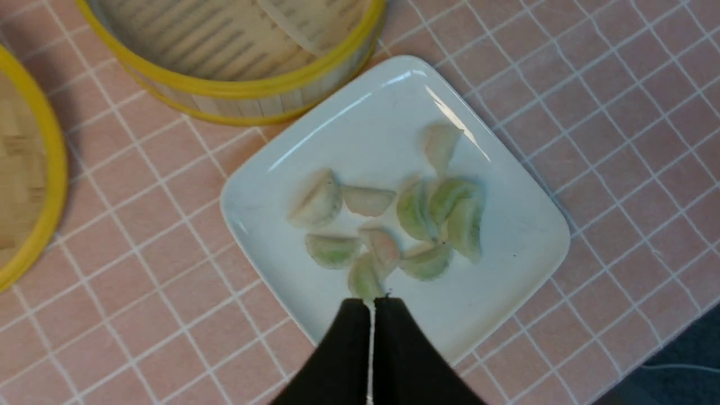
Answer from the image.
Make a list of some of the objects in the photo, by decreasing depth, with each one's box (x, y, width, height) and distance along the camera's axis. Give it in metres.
1. white square plate: [221, 56, 349, 307]; 0.456 m
2. dumpling: [425, 124, 38, 53]; 0.453 m
3. bamboo steamer basket: [76, 0, 310, 126]; 0.435 m
4. dumpling: [341, 186, 56, 31]; 0.434 m
5. dumpling: [429, 178, 51, 48]; 0.434 m
6. dumpling: [397, 181, 36, 60]; 0.433 m
7. dumpling: [399, 244, 53, 37]; 0.427 m
8. dumpling: [447, 198, 35, 66]; 0.427 m
9. dumpling: [358, 228, 42, 54]; 0.426 m
10. dumpling: [305, 235, 56, 34]; 0.422 m
11. dumpling: [348, 253, 37, 50]; 0.421 m
12. dumpling: [288, 169, 55, 61]; 0.421 m
13. bamboo steamer basket: [0, 46, 68, 245]; 0.416 m

